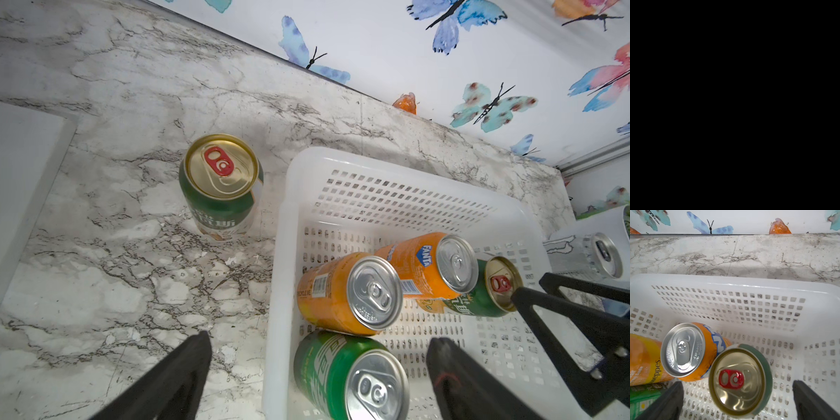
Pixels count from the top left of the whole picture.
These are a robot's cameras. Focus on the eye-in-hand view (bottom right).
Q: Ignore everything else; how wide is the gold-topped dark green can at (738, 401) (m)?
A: To fit around the gold-topped dark green can at (738, 401), the fingers should spread 0.06 meters.
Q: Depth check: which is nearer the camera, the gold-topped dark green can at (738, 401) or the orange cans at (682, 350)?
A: Between the gold-topped dark green can at (738, 401) and the orange cans at (682, 350), the one that comes first in depth is the gold-topped dark green can.
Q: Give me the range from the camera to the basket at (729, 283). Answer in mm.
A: Along the camera's viewing axis, the basket at (729, 283) is 172 millimeters out.
